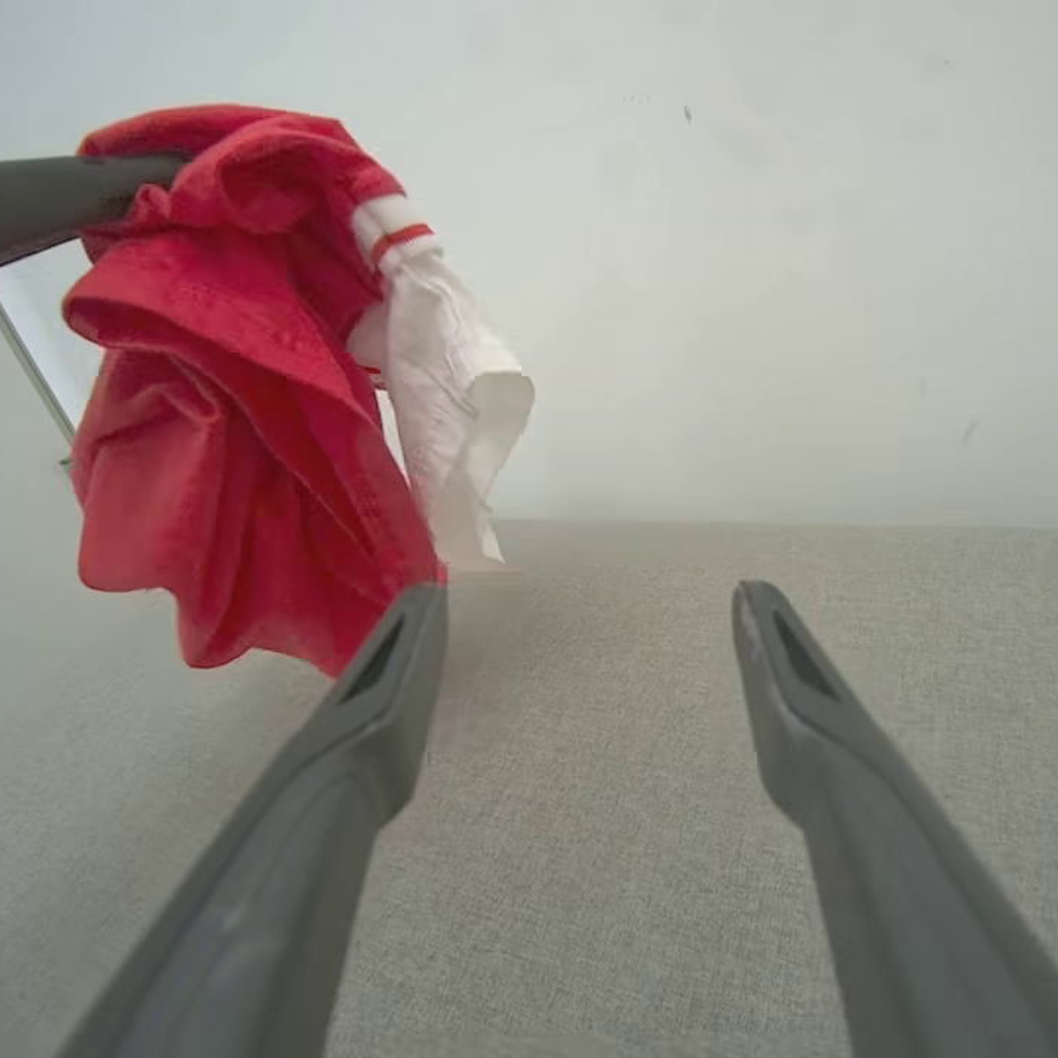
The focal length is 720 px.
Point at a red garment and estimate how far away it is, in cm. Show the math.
Pixel: (240, 487)
Opposite edges: (223, 107), (266, 649)
Size in pixels = sqrt((266 - 223)^2 + (649 - 107)^2) = 544 px
Actual size ≈ 17.7 cm
Depth = focal length * actual size / size in pixels = 720 * 17.7 / 544 = 23.4 cm
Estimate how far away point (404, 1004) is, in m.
0.233
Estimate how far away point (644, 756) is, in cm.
29.5
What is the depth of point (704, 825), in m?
0.262
